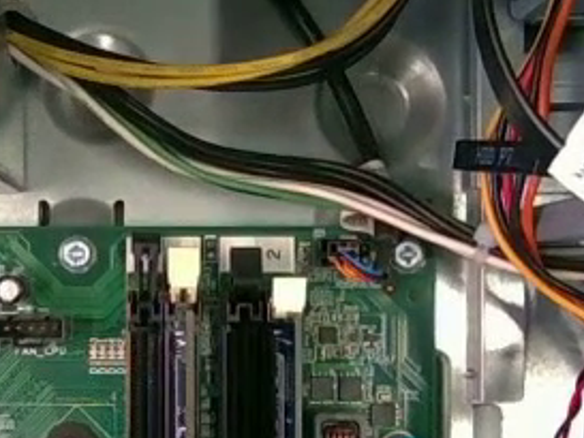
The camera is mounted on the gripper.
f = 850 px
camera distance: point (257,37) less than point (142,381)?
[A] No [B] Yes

A

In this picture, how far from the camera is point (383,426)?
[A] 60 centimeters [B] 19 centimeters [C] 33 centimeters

B

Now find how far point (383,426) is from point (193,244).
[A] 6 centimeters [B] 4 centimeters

A

